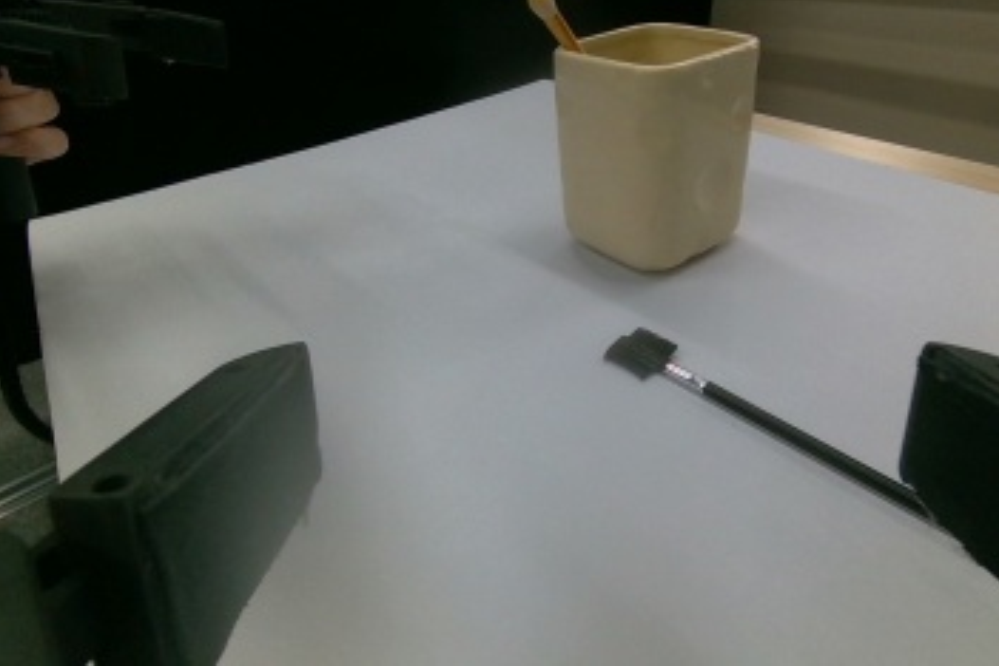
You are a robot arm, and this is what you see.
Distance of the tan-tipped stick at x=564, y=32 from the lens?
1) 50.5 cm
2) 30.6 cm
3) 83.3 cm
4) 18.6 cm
2
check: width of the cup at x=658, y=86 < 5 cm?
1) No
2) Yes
1
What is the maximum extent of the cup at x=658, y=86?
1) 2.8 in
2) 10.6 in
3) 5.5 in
3
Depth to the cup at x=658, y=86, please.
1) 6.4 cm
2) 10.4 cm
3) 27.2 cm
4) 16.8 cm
3
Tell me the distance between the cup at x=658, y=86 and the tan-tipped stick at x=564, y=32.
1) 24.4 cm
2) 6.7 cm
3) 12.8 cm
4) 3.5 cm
2
